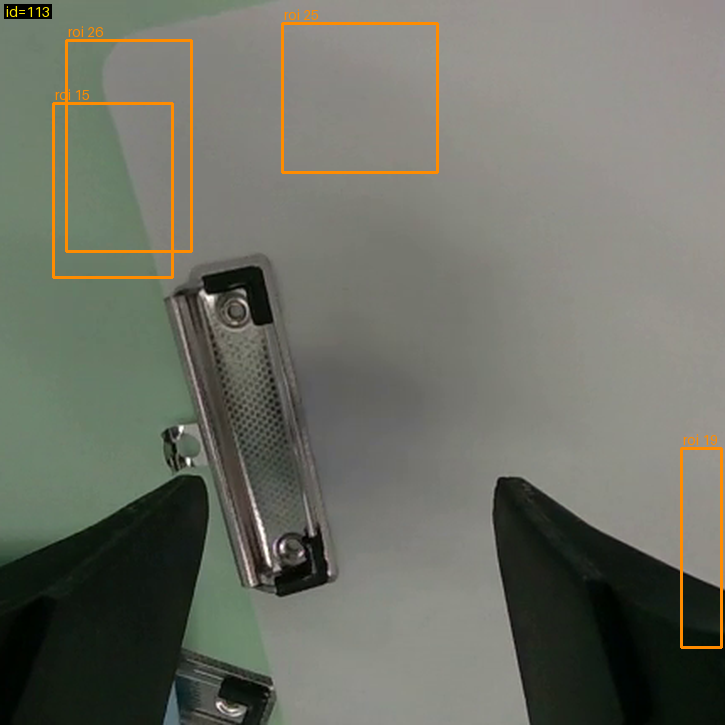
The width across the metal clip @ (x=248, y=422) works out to 3.0 cm.
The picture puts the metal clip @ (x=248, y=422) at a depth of 18.7 cm.
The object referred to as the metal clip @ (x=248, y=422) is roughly 9.7 cm long.
